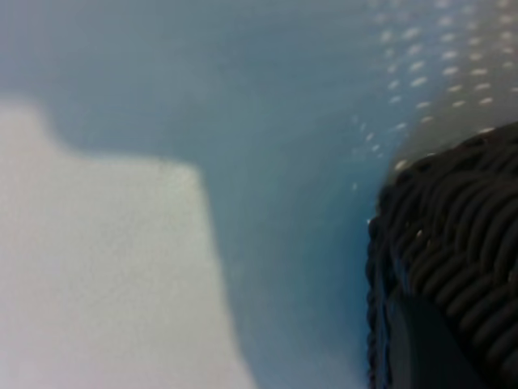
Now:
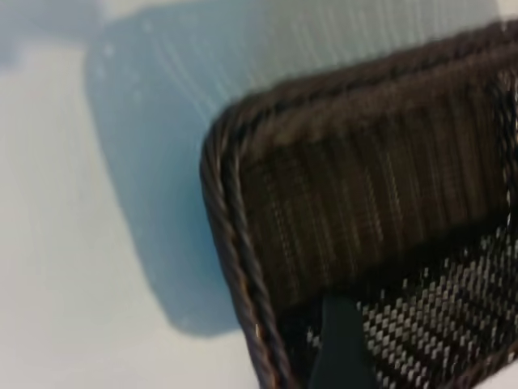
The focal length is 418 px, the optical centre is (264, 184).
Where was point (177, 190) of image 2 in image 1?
[291, 202]
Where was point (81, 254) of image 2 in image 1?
[113, 290]
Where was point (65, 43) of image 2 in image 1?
out of view
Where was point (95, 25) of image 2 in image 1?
out of view
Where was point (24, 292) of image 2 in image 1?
[12, 339]
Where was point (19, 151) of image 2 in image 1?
[7, 109]
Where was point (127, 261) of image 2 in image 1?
[186, 299]
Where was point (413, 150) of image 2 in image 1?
out of view
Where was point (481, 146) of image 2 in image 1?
out of view
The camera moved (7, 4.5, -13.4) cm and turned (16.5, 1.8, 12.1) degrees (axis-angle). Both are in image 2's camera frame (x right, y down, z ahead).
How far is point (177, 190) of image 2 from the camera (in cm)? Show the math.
In image 1: (291, 202)
Lens distortion: small
With the camera's turn undone = (291, 202) rotated by (-16.5, -1.8, -12.1) degrees = (295, 321)
Parallax in y = 321 - 190 = 131 px
Pixels from centre = 321 - 184 = 137 px
Depth = (focal length * move down - pixels from centre * move ahead) / parallax = (418 * 4.5 - 137 * (-13.4)) / 131 = (1881 - (-1835.8)) / 131 = 3716.8 / 131 = 28.4 cm
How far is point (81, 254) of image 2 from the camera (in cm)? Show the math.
In image 1: (113, 290)
Lens distortion: small
With the camera's turn undone = (113, 290) rotated by (-16.5, -1.8, -12.1) degrees = (119, 472)
Parallax in y = 472 - 254 = 218 px
Pixels from centre = 472 - 184 = 288 px
Depth = (focal length * move down - pixels from centre * move ahead) / parallax = (418 * 4.5 - 288 * (-13.4)) / 218 = (1881 - (-3859.2)) / 218 = 5740.2 / 218 = 26.3 cm
